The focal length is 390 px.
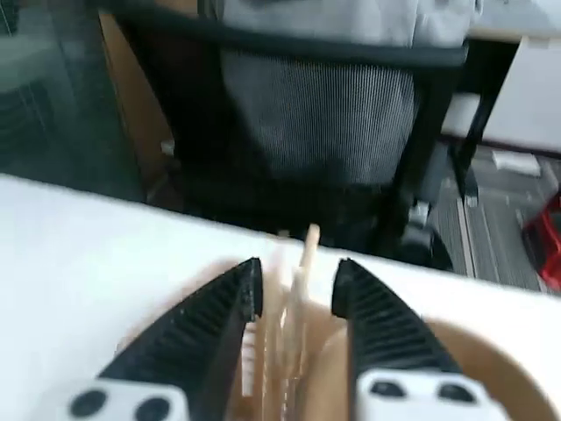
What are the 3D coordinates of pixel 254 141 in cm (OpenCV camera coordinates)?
(-5.5, -10.8, 61.8)

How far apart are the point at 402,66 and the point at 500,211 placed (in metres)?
1.360

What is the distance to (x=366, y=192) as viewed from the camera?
64.2 centimetres

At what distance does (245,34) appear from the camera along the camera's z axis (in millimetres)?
437

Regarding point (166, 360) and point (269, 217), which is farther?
point (269, 217)

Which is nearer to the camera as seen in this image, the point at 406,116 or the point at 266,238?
the point at 266,238

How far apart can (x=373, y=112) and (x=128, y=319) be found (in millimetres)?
365

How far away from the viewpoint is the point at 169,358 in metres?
0.086

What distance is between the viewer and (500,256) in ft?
4.495

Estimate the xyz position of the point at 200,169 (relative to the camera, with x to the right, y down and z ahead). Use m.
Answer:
(-0.161, -0.074, 0.712)

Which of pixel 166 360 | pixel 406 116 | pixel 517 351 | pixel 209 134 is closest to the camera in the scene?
pixel 166 360

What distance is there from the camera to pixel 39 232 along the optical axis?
0.403 m

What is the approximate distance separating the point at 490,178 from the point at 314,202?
132.7cm

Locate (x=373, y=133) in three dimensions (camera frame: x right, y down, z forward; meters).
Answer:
(0.113, -0.104, 0.533)

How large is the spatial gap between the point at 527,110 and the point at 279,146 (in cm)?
156.2

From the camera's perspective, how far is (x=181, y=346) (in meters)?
0.090

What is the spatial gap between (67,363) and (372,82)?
402 millimetres

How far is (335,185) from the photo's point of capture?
25.39 inches

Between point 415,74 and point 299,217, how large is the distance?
0.354m

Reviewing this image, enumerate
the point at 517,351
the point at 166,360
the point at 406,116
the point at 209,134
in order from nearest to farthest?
the point at 166,360 < the point at 517,351 < the point at 406,116 < the point at 209,134

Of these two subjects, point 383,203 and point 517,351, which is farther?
point 383,203

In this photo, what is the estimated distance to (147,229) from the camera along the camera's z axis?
418 millimetres

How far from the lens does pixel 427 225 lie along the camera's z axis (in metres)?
0.701
